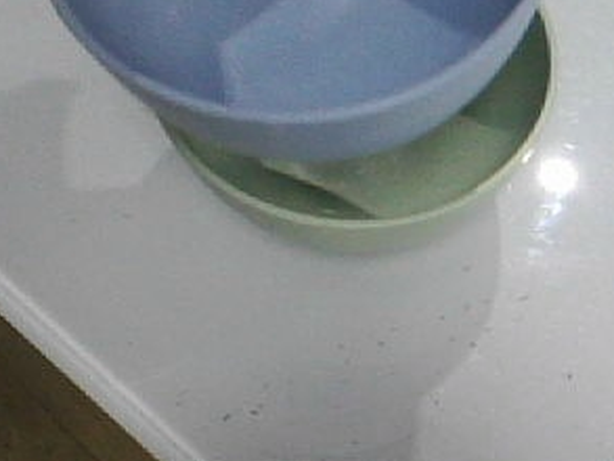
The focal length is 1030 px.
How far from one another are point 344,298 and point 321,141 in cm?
9.8

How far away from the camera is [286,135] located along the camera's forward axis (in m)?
0.272

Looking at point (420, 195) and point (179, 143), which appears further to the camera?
point (420, 195)

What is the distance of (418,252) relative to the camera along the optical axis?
0.373 meters

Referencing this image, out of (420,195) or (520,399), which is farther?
(420,195)

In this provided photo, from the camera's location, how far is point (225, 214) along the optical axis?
1.257 feet

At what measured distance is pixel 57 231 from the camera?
15.08 inches

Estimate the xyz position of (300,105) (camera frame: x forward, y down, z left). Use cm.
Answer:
(35.7, -4.2, 0.2)

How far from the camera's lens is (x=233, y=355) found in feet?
1.173

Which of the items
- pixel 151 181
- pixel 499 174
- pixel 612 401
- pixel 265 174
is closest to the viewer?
pixel 499 174

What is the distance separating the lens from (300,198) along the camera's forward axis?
36.7 cm

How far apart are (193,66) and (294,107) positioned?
3.5cm

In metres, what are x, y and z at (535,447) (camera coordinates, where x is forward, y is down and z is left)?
(0.337, 0.073, -0.076)

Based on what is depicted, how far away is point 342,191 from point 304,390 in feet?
0.234

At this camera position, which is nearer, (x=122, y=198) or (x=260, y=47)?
(x=260, y=47)

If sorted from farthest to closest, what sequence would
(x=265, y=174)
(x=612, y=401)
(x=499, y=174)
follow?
(x=265, y=174), (x=612, y=401), (x=499, y=174)

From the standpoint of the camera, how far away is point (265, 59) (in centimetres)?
36.1

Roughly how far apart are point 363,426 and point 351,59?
0.126m

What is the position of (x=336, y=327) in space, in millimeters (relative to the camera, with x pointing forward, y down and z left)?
(360, 34, -10)

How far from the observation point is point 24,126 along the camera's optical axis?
405 millimetres

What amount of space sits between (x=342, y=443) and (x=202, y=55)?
0.447ft

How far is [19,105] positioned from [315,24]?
0.120m

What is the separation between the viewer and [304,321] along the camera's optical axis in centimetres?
36.2
